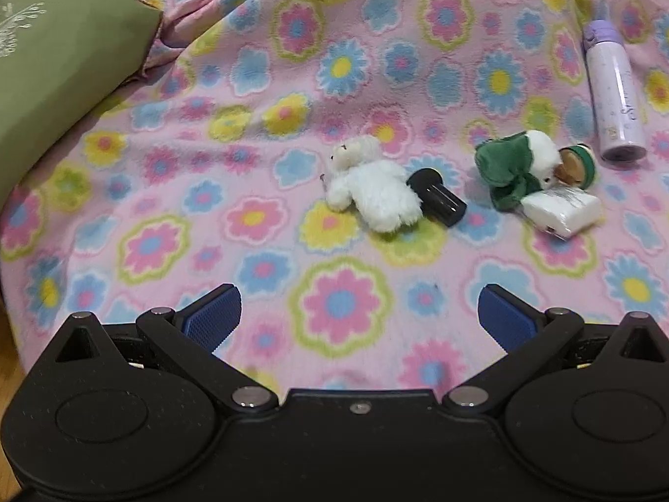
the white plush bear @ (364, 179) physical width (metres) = 0.07
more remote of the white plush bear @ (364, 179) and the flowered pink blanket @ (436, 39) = flowered pink blanket
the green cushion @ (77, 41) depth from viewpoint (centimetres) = 28
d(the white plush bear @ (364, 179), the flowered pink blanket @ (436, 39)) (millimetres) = 205
